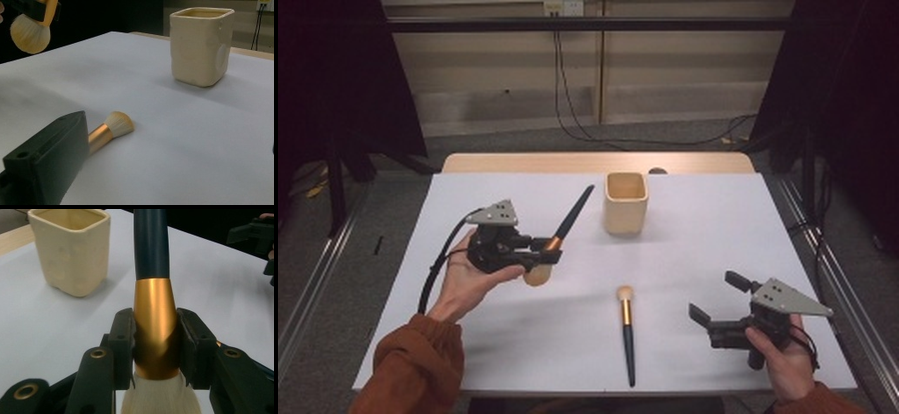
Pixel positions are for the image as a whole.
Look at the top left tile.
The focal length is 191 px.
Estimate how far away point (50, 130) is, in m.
0.07
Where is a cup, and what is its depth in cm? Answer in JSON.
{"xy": [201, 46], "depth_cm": 27.3}
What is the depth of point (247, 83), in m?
0.32
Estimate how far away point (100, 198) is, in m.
0.17
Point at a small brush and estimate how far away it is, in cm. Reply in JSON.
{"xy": [110, 127], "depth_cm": 22.0}
